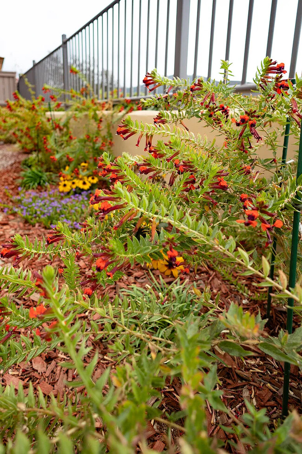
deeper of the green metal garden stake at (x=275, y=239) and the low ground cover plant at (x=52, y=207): The low ground cover plant
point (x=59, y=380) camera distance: 1.44 m
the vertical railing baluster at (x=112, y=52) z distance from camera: 3.69 m
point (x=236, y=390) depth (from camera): 1.34 m
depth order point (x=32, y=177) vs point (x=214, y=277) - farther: Point (x=32, y=177)
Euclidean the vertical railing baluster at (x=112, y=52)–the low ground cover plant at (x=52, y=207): 1.84 m
